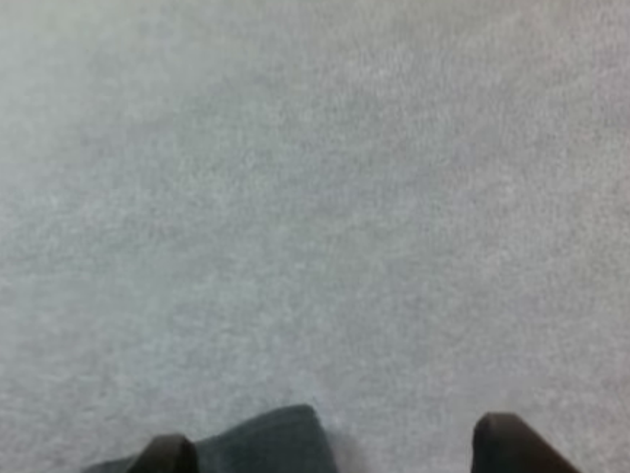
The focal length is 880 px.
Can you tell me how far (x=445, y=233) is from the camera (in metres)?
0.41

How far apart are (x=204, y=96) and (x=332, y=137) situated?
72mm

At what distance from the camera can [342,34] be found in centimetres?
46.5

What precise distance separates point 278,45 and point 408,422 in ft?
0.68

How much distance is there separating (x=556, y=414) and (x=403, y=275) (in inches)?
3.51

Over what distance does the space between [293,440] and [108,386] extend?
96 millimetres

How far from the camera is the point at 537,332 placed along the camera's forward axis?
39.1cm

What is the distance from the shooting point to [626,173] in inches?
16.41

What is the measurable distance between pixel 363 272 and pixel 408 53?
0.398 ft

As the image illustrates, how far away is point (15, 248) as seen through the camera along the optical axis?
1.422 ft

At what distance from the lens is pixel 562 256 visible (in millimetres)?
404

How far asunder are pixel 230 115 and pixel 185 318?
109 millimetres

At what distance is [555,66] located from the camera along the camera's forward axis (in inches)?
17.48

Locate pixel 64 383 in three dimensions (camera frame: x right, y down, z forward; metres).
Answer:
(-0.115, 0.068, 0.402)

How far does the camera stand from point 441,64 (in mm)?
451

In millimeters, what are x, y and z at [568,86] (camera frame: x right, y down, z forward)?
(122, -72, 439)

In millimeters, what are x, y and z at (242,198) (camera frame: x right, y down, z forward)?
(-36, -18, 432)

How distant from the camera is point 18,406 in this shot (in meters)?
0.40
